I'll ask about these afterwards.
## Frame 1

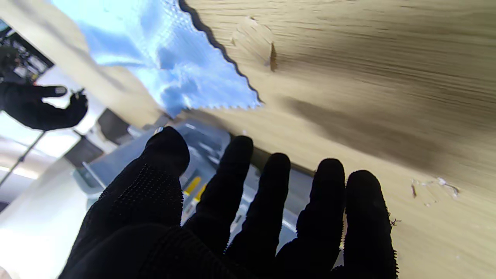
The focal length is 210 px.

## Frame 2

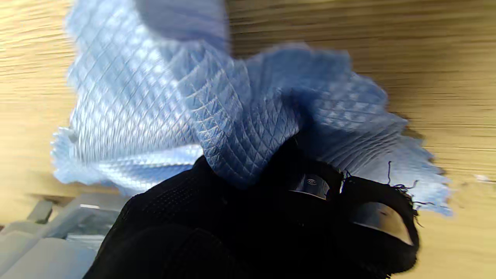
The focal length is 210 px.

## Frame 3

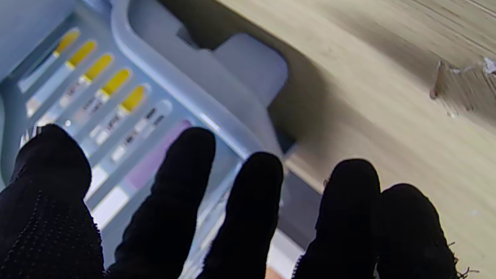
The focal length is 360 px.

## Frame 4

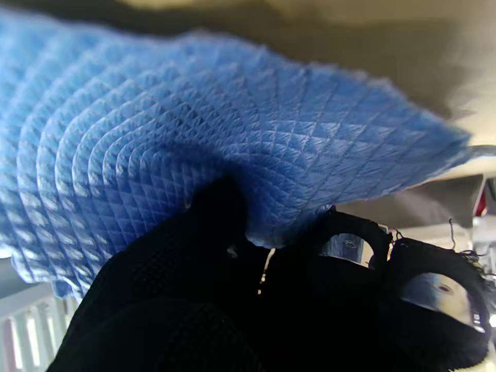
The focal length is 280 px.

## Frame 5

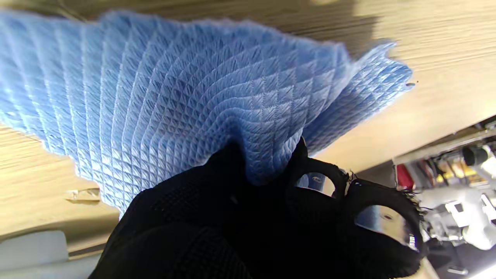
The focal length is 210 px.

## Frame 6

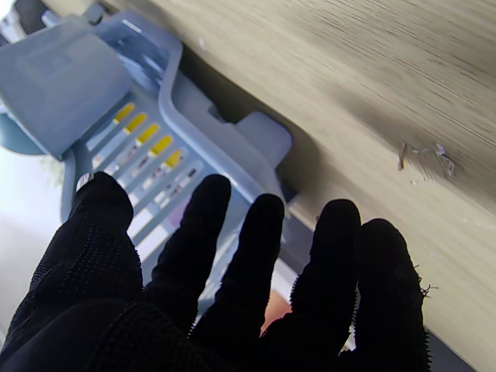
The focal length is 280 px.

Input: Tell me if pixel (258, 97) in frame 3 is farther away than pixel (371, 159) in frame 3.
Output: nope
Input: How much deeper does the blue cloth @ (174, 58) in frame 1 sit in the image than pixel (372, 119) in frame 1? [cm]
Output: approx. 7.0 cm
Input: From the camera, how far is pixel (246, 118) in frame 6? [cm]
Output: approx. 25.9 cm
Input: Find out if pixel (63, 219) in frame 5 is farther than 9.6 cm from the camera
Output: yep
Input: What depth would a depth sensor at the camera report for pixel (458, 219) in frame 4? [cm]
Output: approx. 54.5 cm
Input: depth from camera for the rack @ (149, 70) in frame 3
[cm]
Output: approx. 22.2 cm
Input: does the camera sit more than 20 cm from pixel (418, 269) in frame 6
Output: yep
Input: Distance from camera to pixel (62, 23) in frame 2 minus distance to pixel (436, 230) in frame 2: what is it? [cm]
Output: approx. -6.4 cm
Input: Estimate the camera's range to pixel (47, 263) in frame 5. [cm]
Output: approx. 18.6 cm
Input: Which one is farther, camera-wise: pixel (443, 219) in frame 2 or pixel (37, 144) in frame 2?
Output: pixel (37, 144) in frame 2
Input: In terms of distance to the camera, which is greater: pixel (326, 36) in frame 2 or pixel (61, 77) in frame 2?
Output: pixel (61, 77) in frame 2
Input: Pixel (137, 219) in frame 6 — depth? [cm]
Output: approx. 22.6 cm
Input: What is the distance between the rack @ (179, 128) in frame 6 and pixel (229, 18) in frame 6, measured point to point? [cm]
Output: approx. 9.5 cm
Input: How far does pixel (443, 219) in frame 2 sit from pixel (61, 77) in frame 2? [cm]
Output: approx. 23.3 cm
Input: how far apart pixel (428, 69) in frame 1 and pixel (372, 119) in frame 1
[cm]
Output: approx. 4.3 cm
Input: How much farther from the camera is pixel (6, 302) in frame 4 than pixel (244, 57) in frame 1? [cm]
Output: 2.6 cm
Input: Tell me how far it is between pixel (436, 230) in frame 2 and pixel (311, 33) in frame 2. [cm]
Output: approx. 17.0 cm
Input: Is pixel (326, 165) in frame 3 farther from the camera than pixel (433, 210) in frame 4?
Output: nope
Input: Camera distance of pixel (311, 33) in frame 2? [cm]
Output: approx. 6.4 cm
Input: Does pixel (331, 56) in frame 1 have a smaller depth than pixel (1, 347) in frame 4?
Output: yep
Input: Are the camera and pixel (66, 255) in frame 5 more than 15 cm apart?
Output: yep
